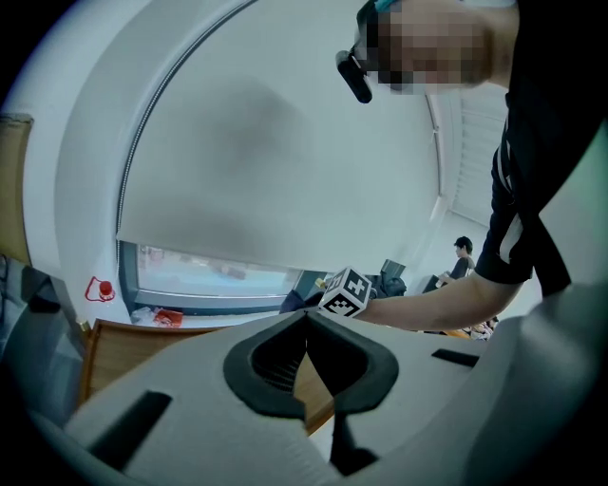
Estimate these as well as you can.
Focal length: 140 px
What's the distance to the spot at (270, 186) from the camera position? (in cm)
42.7
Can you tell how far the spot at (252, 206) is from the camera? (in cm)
42.0
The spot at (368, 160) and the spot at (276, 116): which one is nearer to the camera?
spot at (276, 116)
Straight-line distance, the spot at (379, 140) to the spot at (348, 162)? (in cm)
29.4
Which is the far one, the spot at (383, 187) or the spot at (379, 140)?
spot at (383, 187)
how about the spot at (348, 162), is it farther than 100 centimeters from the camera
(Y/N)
N
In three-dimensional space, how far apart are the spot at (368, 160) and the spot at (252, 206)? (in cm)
60.2
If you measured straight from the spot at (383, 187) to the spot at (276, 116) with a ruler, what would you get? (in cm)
73.6
